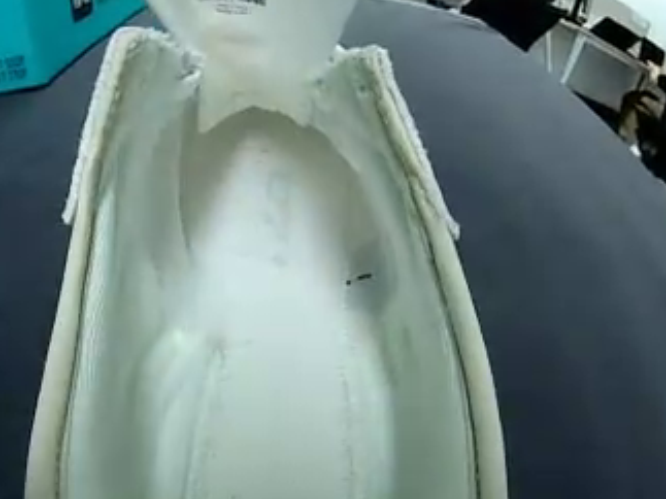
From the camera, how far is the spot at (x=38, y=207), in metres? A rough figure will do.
0.20 metres
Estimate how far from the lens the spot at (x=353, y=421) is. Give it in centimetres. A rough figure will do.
13 centimetres
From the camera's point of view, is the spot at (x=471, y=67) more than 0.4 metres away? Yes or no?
Yes
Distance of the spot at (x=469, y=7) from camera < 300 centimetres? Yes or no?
Yes
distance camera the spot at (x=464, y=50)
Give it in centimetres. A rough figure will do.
58 centimetres
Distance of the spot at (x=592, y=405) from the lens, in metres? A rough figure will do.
0.17 metres
